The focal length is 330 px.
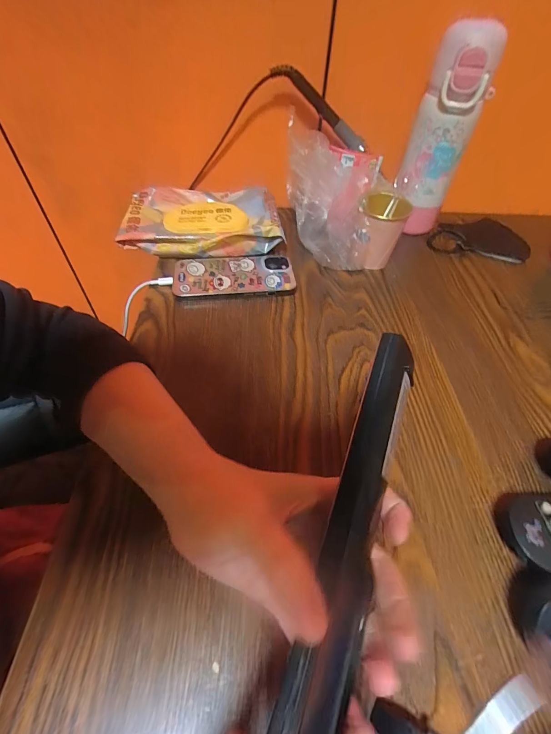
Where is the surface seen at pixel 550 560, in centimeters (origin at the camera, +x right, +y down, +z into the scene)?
(17.2, 12.1, 20.5)

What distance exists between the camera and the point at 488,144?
1.657 ft

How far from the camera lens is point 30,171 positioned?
0.509 meters

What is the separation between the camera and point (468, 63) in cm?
32.9

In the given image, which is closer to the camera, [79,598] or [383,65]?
[79,598]

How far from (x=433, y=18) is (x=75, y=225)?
642 mm

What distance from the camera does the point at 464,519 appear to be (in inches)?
9.55

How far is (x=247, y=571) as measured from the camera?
0.545 feet

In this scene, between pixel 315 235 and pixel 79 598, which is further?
pixel 315 235

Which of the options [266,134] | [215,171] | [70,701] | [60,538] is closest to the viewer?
[70,701]

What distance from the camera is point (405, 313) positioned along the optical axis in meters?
0.388

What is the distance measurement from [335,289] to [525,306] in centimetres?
23.5

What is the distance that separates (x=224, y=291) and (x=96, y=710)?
350 mm

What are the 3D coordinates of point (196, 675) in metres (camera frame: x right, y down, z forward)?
(-0.044, 0.173, 0.184)

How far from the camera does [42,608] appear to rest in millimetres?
201

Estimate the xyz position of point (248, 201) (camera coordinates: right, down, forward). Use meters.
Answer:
(-0.038, -0.234, 0.464)

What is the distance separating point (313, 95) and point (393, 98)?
12.66 inches

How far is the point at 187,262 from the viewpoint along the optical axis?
420mm

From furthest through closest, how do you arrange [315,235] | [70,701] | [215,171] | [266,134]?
[215,171] → [266,134] → [315,235] → [70,701]

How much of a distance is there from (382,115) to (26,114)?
672 millimetres

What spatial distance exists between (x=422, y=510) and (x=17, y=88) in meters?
0.655

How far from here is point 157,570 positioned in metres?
0.215

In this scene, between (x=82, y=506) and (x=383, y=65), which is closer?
(x=82, y=506)
